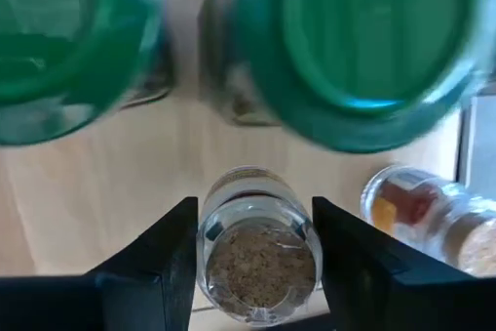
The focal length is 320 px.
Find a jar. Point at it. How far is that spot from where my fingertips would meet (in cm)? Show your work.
Where the fingertips would meet: at (255, 211), depth ≈ 10.9 cm
Jar: at (259, 244), depth ≈ 7.9 cm
Ahead = object depth - fingertip depth = 7.9 - 10.9 = -3.0 cm
Right of the fingertips ≈ -0.2 cm
Down from the fingertips ≈ 0.3 cm
Distance = √(ahead² + right² + down²) = √((-3.0)² + (-0.2)² + 0.3²) = 3.0 cm
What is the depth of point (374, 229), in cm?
8.0
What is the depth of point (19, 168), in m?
0.191
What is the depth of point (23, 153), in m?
0.189
